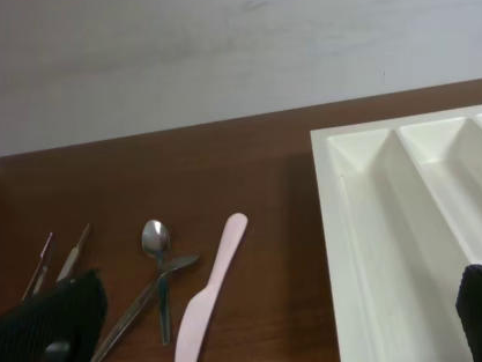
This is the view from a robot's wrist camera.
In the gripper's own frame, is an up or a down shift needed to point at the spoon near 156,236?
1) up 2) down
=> 2) down
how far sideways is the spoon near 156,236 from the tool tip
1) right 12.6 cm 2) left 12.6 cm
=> 2) left 12.6 cm
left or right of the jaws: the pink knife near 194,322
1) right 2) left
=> 2) left
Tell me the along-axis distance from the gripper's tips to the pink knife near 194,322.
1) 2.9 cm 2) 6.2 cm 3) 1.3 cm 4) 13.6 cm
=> 4) 13.6 cm
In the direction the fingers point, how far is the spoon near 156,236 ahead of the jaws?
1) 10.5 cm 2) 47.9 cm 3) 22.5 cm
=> 3) 22.5 cm
